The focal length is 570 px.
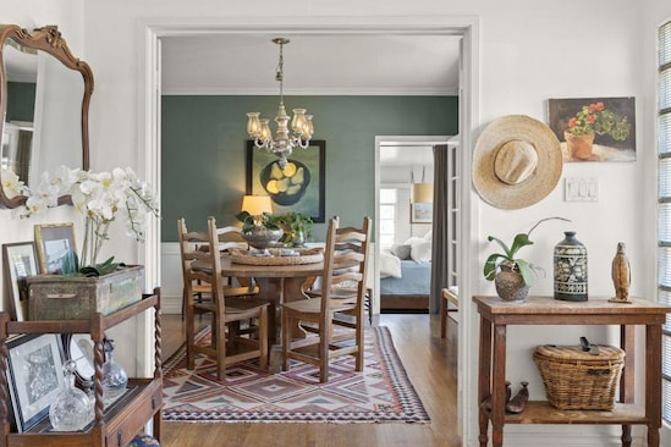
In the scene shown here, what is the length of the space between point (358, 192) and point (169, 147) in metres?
2.21

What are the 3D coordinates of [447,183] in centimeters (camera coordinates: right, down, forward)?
(127, -45, 647)

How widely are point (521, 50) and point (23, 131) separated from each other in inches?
85.3

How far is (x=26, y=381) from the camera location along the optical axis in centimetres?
197

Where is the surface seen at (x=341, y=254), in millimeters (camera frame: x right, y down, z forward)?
(44, 223, 4097)

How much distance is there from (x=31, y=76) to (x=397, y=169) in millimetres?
9067

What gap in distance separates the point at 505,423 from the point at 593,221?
1.04 m

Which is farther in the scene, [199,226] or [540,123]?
[199,226]

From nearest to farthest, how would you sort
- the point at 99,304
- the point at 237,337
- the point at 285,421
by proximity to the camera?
the point at 99,304 → the point at 285,421 → the point at 237,337

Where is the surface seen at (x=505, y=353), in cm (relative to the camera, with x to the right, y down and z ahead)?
(73, 56, 246)

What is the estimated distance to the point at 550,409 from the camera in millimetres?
2529

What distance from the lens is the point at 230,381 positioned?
12.8 feet

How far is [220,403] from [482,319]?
67.8 inches

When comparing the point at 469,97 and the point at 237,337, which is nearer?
the point at 469,97

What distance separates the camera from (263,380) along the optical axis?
395cm

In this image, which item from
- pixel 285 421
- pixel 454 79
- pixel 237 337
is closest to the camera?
pixel 285 421

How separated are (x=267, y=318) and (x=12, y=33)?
2.77 m

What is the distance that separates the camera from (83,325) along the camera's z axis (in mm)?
1843

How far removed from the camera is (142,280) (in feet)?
7.93

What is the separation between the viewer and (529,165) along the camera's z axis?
262 cm

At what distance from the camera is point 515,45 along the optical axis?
8.94ft

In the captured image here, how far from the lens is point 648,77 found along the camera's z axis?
106 inches
